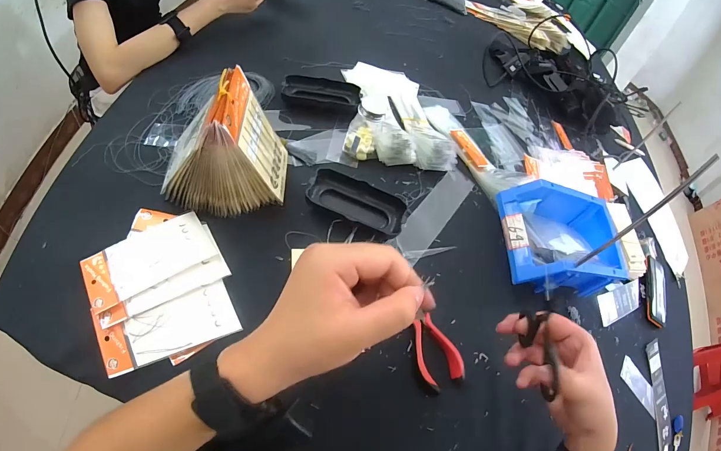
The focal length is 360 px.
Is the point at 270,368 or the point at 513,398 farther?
the point at 513,398

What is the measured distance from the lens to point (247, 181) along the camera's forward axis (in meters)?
0.343

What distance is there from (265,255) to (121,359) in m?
0.180

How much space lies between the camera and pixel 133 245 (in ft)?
1.041

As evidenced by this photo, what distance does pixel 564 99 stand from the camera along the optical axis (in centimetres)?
65.4

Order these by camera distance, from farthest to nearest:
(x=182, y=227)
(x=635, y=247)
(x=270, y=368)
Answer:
(x=635, y=247) > (x=182, y=227) > (x=270, y=368)

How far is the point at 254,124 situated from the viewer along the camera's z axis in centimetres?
32.7

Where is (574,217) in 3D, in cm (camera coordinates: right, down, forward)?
(31.9, -2.1, 47.2)

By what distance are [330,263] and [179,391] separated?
160 millimetres

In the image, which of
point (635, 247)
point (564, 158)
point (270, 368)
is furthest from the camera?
point (564, 158)

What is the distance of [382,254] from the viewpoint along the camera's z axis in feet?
0.746

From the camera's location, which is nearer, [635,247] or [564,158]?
[635,247]

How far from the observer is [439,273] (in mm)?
409

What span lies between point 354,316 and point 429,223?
0.825ft

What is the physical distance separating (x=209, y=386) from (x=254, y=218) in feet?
0.698

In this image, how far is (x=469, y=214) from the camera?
0.465 metres

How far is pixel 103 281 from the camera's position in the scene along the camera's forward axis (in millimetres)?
284

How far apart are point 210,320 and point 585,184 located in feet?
2.056

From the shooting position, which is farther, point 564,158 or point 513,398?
point 564,158

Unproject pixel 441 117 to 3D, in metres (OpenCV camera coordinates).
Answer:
(0.129, -0.169, 0.538)

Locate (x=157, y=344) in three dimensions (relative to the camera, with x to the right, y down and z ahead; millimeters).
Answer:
(-184, 106, 280)

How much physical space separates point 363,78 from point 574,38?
3.295 ft

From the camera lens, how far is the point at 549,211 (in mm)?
476
